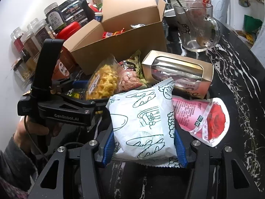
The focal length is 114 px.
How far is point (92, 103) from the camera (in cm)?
13.8
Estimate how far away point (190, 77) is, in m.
0.14
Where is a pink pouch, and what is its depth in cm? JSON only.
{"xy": [204, 119], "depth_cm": 13.1}
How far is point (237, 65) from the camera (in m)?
0.18
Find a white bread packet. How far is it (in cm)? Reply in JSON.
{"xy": [145, 126], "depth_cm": 9.2}
